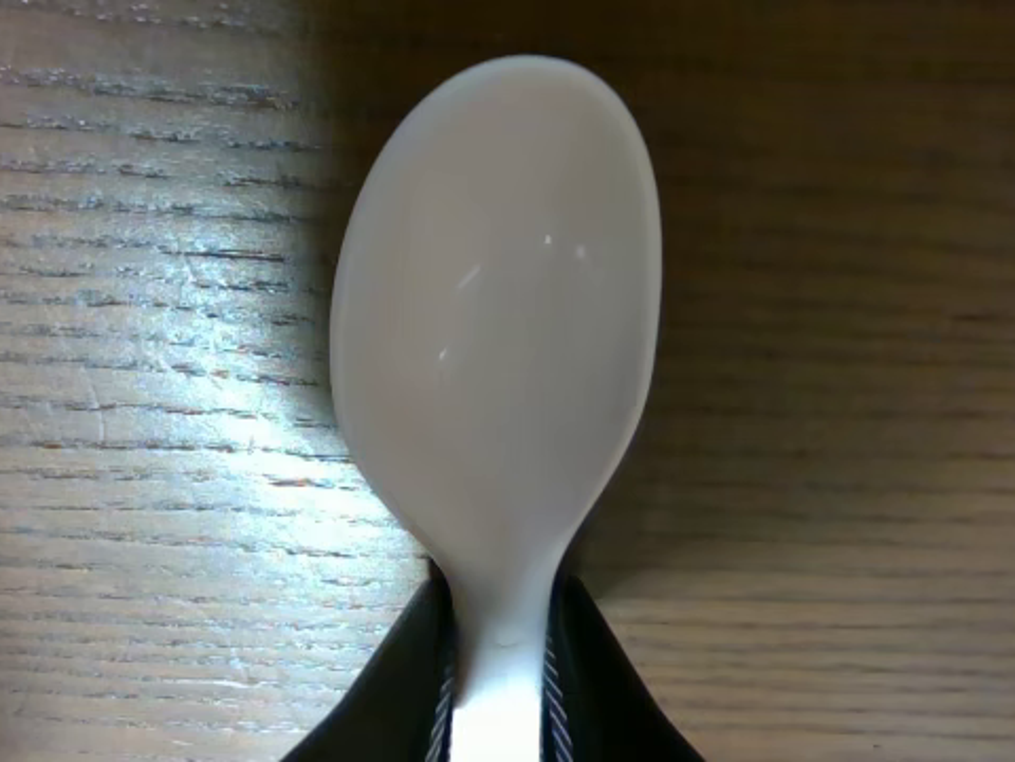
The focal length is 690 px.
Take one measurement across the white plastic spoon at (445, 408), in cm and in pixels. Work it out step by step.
Real size ≈ 3.5 cm
Opposite edges: (335, 408), (643, 408)
Apparent size = 643 - 335 = 308 px
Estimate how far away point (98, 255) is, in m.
0.071
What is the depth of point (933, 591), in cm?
9.9
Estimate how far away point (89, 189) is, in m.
0.068
